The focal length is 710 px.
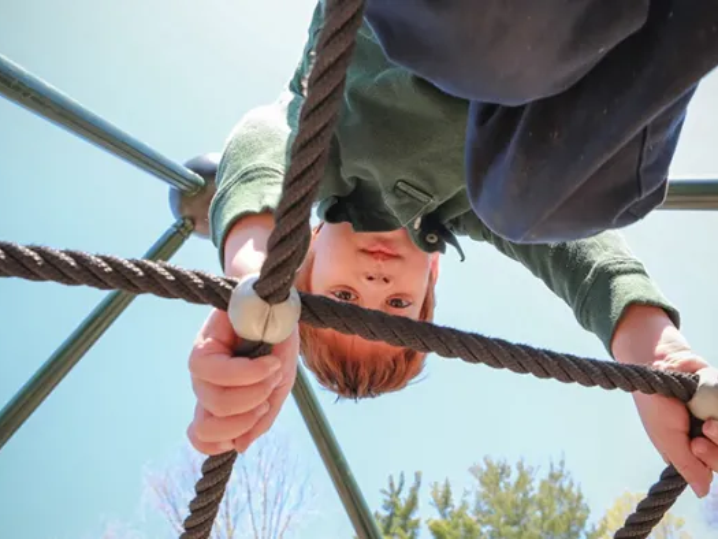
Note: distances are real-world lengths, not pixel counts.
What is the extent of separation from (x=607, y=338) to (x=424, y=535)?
6.66 ft

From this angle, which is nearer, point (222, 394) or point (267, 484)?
point (222, 394)

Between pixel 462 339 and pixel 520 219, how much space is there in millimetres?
105

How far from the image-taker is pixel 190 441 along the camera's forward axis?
0.51 meters

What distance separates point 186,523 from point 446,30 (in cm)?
36

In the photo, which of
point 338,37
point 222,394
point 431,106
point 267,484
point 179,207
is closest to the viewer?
point 338,37

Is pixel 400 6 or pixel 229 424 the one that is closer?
pixel 400 6

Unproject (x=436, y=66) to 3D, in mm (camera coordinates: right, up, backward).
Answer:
(43, 112, -393)

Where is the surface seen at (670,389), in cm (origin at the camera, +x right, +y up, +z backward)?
(26, -10, -58)

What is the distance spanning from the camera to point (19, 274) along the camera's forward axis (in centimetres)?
40

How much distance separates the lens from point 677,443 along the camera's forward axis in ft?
2.06

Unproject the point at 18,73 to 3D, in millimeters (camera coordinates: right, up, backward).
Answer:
(-428, 247, -908)

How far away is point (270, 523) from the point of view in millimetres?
1877

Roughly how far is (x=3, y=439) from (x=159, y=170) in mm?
468

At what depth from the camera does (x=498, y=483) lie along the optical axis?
2586 millimetres

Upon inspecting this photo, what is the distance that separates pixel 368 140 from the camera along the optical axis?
0.71m

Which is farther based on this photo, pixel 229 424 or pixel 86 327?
pixel 86 327

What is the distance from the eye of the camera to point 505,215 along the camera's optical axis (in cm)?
47

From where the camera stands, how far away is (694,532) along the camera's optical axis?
2193mm

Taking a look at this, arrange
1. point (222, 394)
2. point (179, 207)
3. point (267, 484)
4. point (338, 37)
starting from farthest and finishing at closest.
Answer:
point (267, 484), point (179, 207), point (222, 394), point (338, 37)

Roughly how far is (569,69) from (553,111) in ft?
0.18

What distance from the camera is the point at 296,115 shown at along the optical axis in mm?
791

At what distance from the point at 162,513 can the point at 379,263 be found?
1314 mm
